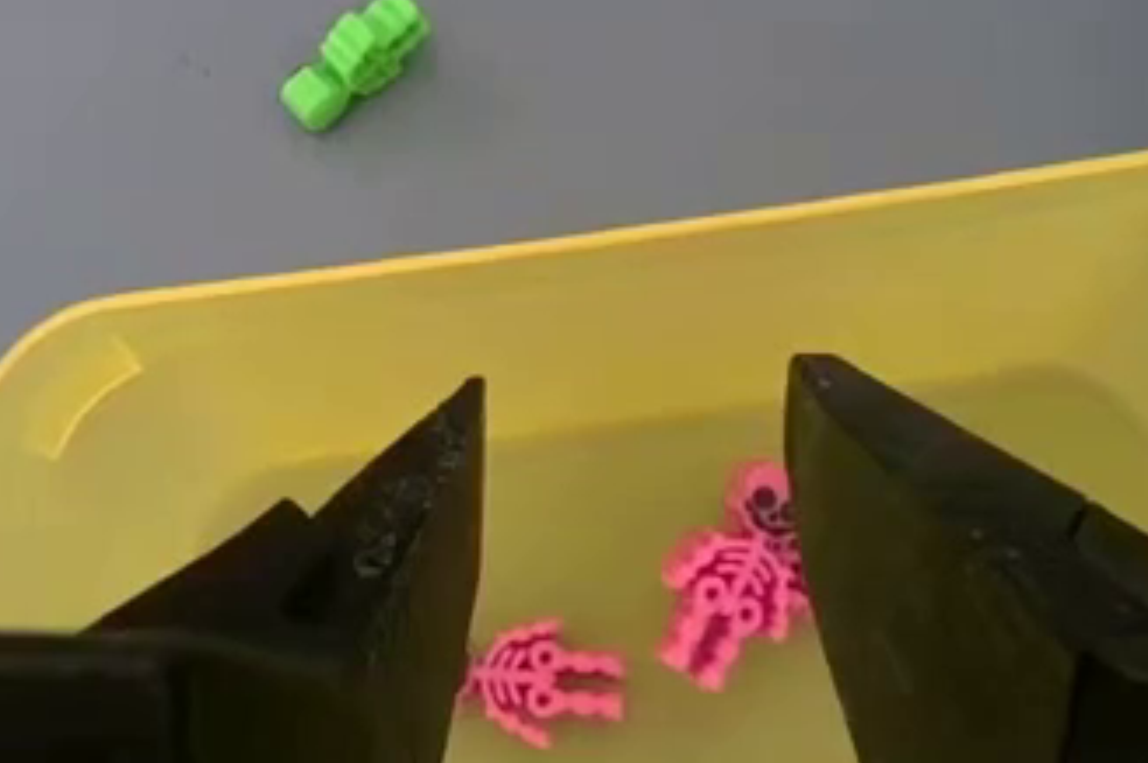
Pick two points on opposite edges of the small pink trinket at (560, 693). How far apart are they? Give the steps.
Real span ≈ 2.1 cm
Edge pixels: (487, 650), (605, 719)
Span in the image = √((605 − 487)² + (719 − 650)²) = 137 px
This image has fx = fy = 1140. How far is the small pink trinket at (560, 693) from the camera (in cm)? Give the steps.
Depth = focal length × real span ÷ span in the image = 1140 × 2.1 ÷ 137 = 17.5 cm
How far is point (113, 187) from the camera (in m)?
0.245
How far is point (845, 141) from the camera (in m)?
0.227
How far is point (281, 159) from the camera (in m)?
0.243
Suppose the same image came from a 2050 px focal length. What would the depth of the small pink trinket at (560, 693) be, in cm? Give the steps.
Depth = focal length × real span ÷ span in the image = 2050 × 2.1 ÷ 137 = 31.4 cm
